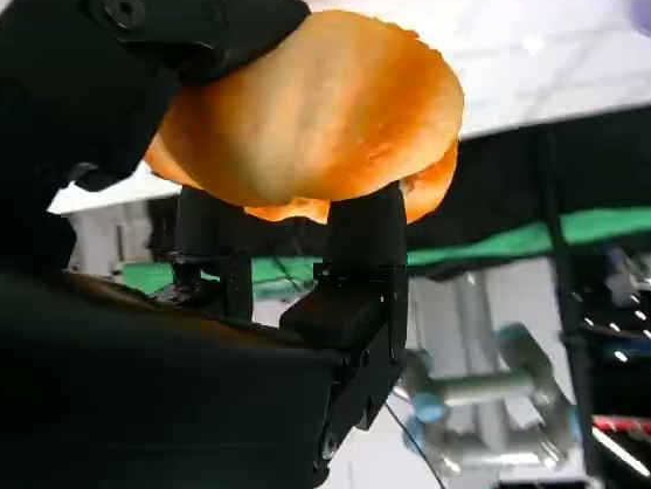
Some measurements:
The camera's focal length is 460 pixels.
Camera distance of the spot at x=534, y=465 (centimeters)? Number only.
154.6
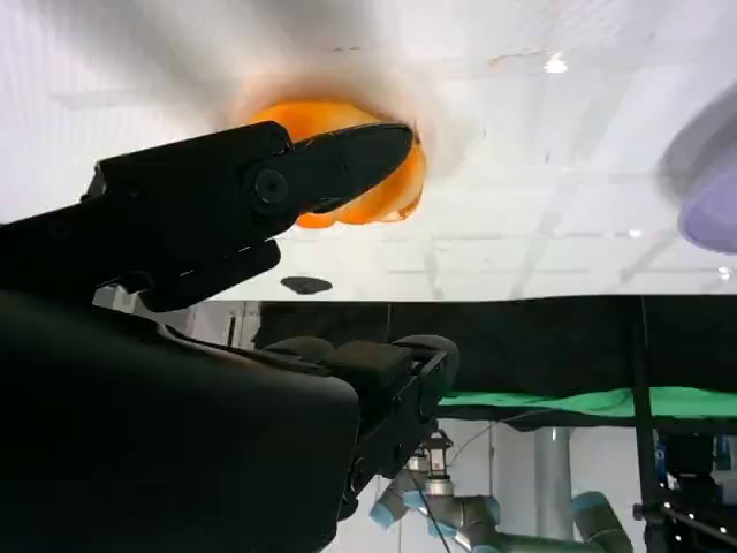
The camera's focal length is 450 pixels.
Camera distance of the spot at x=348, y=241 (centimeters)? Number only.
37.9
